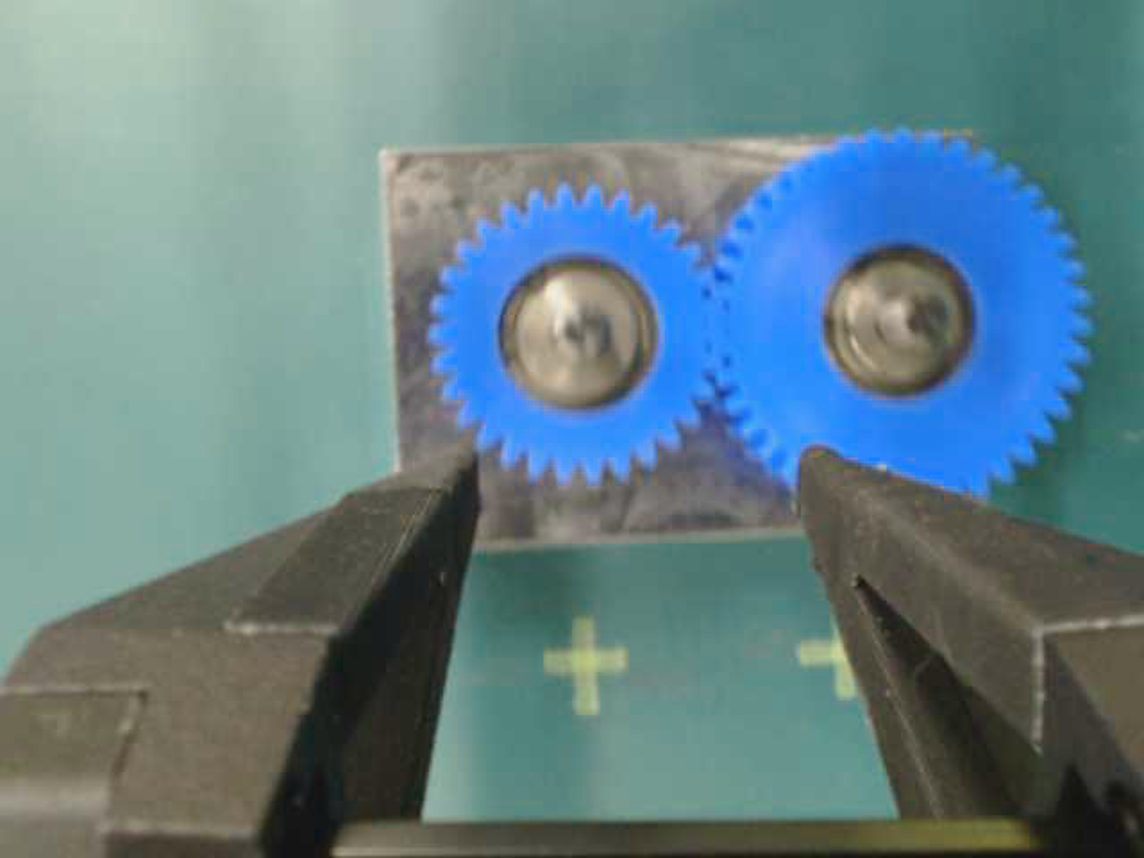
Would the small silver washer located at column 578, row 322 make it through a 0.81 inches-wide passage? nope
